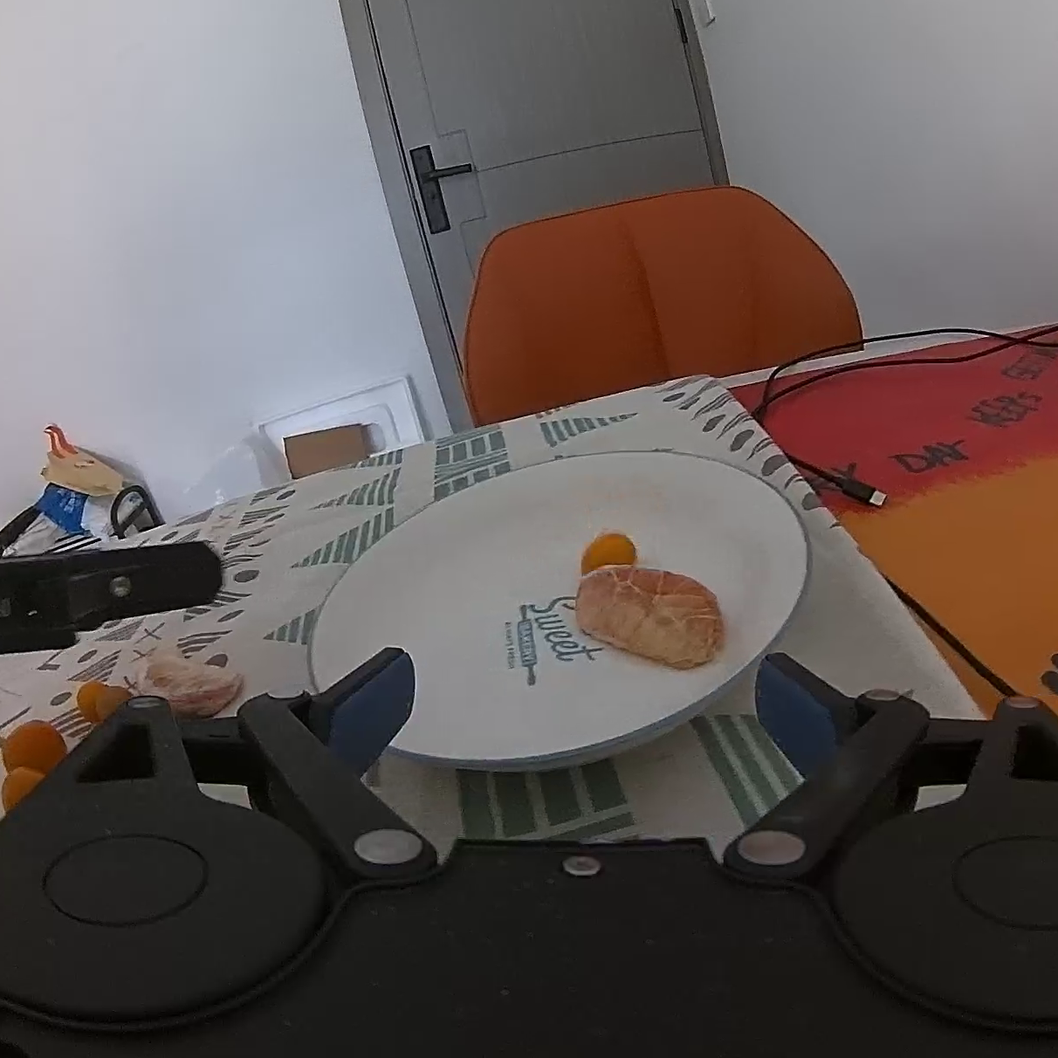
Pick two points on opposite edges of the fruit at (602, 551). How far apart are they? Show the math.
Real size ≈ 2.4 cm
Opposite edges: (582, 556), (634, 545)
Size in the image = √((634 - 582)² + (556 - 545)²) = 53 px
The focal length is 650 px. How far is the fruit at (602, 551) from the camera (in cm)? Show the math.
Distance = focal length × real size / size in the image = 650 × 2.4 / 53 = 29.4 cm
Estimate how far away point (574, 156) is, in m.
1.507
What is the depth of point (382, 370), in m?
1.683
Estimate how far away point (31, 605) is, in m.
0.111
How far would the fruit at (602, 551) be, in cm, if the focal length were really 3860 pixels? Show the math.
Distance = focal length × real size / size in the image = 3860 × 2.4 / 53 = 174.8 cm
